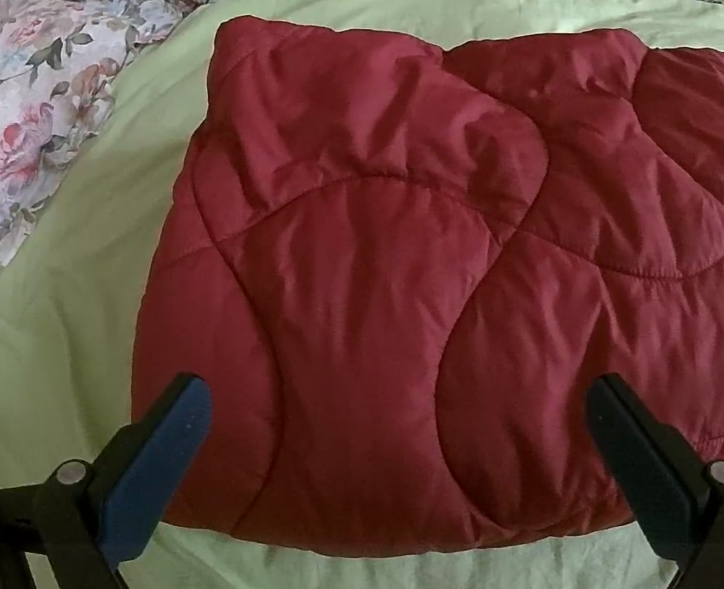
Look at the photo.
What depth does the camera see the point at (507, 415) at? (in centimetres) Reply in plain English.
The point at (507, 415) is at a depth of 14.9 cm.
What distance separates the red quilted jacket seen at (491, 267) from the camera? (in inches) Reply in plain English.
Looking through the camera, the red quilted jacket seen at (491, 267) is about 6.8 in away.
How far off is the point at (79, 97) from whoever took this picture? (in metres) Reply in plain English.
The estimated depth of the point at (79, 97) from the camera is 0.396 m.
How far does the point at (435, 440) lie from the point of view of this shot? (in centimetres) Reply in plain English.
From where the picture was taken, the point at (435, 440) is about 15.2 cm away.
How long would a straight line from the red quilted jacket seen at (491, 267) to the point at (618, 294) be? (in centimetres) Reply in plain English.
The actual distance between the red quilted jacket seen at (491, 267) and the point at (618, 294) is close to 5.4 cm.
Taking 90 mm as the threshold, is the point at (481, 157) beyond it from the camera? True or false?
True.
